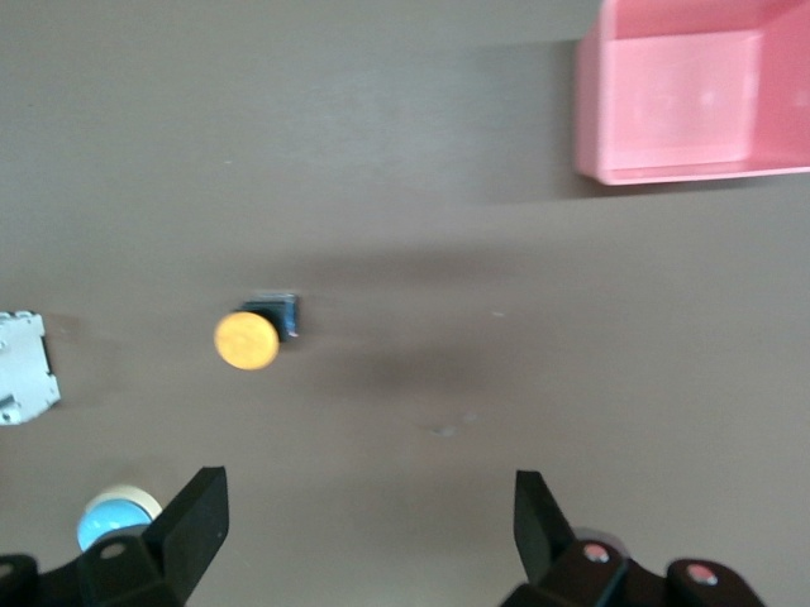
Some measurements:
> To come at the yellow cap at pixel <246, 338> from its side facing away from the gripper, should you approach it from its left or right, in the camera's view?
Left
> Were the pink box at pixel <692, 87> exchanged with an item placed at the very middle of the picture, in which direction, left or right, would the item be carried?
Right
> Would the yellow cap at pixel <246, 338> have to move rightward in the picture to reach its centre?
Yes
